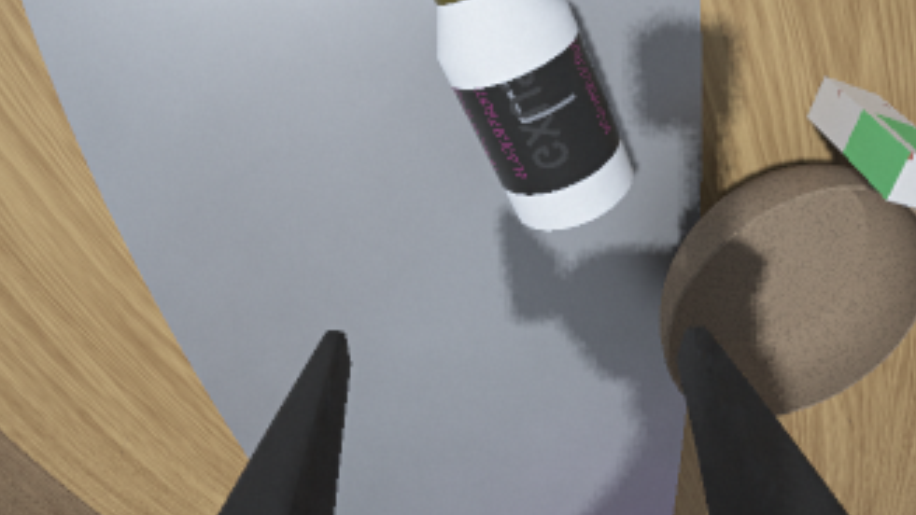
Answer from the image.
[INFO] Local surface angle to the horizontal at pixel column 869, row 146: 90 degrees
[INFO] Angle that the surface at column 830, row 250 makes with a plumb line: 90 degrees
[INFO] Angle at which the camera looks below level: 53 degrees
